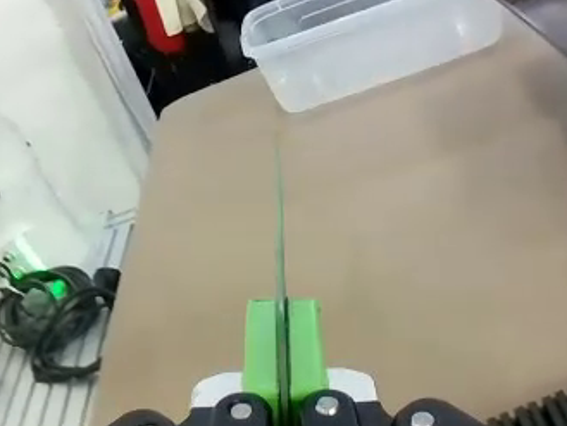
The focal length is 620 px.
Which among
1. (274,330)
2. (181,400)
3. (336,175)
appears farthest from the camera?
(336,175)

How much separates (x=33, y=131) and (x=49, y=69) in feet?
0.717

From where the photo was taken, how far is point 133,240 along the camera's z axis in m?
0.645

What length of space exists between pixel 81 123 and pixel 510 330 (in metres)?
1.772

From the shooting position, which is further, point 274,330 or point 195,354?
point 195,354

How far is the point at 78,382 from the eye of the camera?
27.53 inches

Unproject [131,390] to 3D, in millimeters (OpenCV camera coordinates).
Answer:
(-114, 136, 450)

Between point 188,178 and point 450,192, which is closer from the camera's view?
point 450,192

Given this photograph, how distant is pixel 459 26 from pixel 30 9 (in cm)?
147.4

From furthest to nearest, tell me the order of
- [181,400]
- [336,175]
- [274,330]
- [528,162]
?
1. [336,175]
2. [528,162]
3. [181,400]
4. [274,330]

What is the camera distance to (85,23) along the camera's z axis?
1962 mm

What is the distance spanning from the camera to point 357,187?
1.881 feet

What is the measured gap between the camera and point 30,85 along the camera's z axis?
1826 millimetres

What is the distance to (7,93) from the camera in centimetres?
182.9

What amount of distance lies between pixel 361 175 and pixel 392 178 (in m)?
0.035

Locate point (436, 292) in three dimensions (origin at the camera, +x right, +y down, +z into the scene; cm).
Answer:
(10.7, 5.7, 42.6)

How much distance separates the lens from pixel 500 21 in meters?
0.705

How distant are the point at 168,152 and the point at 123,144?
1.265 metres

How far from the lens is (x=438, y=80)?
70.0 cm

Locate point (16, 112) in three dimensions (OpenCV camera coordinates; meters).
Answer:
(-0.863, -0.312, 1.862)

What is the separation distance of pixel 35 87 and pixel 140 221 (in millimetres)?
1377

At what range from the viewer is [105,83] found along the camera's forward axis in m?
1.985

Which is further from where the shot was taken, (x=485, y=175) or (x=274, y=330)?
(x=485, y=175)
